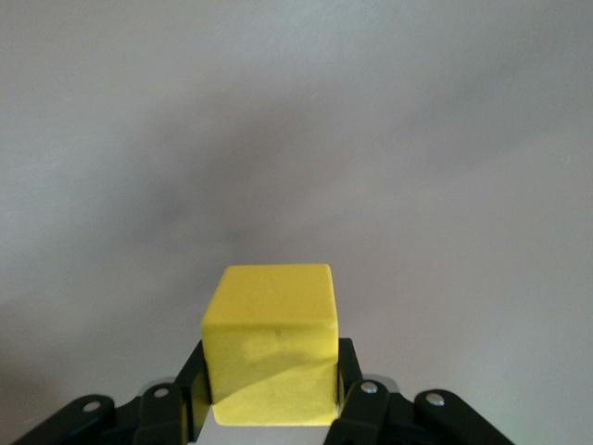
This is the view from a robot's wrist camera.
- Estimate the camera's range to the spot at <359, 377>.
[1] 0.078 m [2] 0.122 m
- [2] 0.122 m
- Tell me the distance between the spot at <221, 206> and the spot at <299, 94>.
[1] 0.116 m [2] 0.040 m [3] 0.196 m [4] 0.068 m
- [1] 0.116 m
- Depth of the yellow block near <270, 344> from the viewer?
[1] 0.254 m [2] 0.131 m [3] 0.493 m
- [2] 0.131 m
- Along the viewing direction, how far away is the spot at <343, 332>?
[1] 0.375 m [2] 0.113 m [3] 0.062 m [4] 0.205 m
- [1] 0.375 m
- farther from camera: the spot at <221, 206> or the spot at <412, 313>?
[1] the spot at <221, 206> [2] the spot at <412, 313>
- [2] the spot at <412, 313>
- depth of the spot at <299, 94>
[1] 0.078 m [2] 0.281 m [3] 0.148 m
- [2] 0.281 m
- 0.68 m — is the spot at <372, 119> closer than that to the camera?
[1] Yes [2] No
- [1] Yes
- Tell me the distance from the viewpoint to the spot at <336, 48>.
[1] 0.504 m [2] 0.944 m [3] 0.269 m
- [3] 0.269 m
